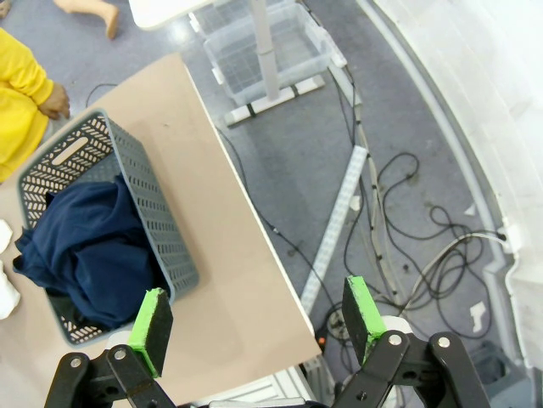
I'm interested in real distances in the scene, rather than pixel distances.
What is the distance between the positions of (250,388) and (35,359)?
0.510m

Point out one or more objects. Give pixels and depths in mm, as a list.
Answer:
- navy garment (81,250): 295 mm
- floor (399,213): 1307 mm

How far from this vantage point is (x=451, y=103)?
122.8cm

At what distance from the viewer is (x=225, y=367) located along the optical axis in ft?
1.522

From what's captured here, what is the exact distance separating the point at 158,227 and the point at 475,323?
59.57 inches

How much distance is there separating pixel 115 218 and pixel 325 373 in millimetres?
1160

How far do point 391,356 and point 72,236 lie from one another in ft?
1.082

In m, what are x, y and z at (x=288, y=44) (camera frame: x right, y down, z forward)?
(0.088, -0.865, 1.437)

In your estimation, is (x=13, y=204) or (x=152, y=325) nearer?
(x=152, y=325)

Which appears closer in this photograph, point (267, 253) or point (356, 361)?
point (267, 253)

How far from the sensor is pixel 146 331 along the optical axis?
0.341 ft

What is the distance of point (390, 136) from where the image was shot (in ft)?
4.379

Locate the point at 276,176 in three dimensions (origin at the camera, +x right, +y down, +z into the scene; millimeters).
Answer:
(23, -162, 1382)

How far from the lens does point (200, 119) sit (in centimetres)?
49.7

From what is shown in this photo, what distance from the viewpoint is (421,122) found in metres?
1.322

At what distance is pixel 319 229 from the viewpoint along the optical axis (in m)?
1.344

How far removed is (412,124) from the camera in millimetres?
1326

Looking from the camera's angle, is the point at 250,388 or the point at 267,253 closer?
the point at 267,253
